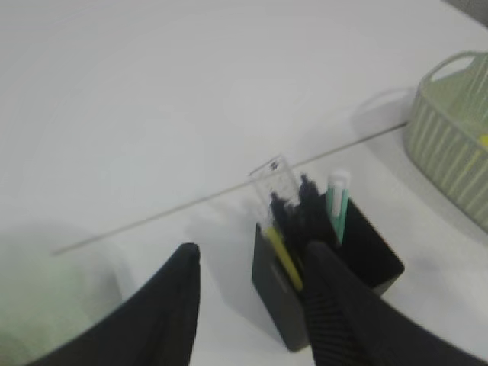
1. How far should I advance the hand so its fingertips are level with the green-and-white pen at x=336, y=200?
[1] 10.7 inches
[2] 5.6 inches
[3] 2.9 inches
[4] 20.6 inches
2
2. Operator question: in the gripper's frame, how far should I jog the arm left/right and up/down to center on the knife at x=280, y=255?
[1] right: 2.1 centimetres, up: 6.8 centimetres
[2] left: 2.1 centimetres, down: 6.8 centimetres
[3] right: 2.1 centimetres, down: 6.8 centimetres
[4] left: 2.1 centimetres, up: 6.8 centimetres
3
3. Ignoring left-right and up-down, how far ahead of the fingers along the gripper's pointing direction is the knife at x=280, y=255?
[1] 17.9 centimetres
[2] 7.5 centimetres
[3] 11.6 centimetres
3
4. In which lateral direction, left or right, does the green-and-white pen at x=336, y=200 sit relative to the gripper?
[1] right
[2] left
1
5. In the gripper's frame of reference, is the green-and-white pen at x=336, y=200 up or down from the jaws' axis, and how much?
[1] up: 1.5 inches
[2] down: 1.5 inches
2
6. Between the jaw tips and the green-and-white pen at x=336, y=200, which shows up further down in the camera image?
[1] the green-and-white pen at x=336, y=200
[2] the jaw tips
2
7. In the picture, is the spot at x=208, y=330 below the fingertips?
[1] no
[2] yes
2
